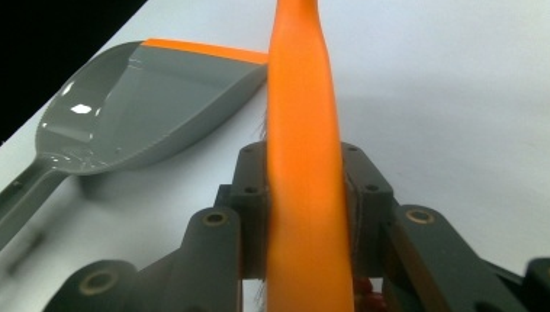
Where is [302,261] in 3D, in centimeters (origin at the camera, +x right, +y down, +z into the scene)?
(0.6, 2.5, 7.4)

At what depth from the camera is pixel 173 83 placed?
0.851ft

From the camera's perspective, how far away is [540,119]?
138mm

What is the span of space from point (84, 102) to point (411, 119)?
0.26m

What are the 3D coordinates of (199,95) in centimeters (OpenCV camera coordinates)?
(-5.7, -4.6, 23.7)

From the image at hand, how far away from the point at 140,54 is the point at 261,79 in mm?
160

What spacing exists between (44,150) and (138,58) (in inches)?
5.14

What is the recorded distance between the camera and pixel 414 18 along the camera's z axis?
7.91 inches

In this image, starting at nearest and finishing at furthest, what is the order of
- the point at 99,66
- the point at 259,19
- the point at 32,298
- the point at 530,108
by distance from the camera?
the point at 530,108
the point at 32,298
the point at 259,19
the point at 99,66

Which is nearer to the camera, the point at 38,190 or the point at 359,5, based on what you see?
the point at 38,190

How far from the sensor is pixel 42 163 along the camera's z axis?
20.0 cm

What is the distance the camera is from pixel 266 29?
25.7cm

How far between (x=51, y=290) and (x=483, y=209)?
0.773 ft

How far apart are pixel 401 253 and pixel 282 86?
1.96 inches

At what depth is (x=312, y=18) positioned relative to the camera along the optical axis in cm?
8.9

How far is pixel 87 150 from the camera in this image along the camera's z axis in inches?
9.27

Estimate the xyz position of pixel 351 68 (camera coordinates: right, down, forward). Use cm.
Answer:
(4.8, -5.5, 19.7)

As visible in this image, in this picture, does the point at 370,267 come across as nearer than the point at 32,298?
Yes

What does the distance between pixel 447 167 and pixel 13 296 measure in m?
0.26

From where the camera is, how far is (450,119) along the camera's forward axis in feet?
0.51

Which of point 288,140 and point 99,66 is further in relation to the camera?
point 99,66

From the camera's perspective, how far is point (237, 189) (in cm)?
7.6

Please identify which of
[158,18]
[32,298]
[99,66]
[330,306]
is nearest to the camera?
[330,306]
